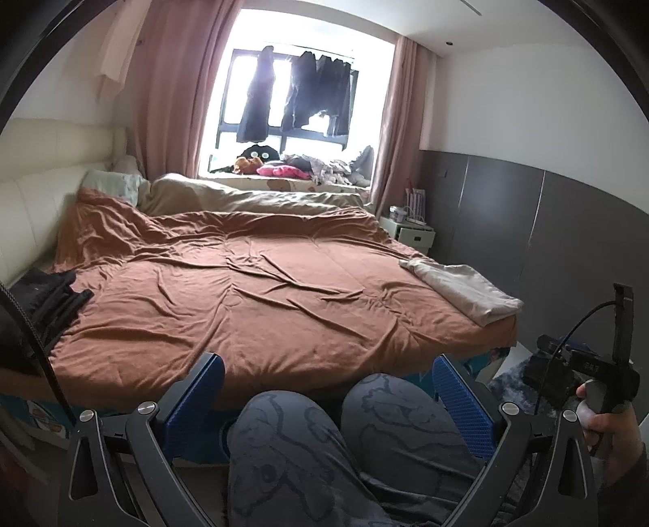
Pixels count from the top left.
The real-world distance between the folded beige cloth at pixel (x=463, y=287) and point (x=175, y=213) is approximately 1267 mm.
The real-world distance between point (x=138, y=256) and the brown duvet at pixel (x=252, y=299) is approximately 479 mm.
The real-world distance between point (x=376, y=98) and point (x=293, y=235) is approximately 1936 mm.
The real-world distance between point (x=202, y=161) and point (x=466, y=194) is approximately 2111 mm.
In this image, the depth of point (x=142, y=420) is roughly 58 mm.
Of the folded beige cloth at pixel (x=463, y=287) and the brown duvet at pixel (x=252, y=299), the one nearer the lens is the brown duvet.
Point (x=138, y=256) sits 660 mm from the camera.
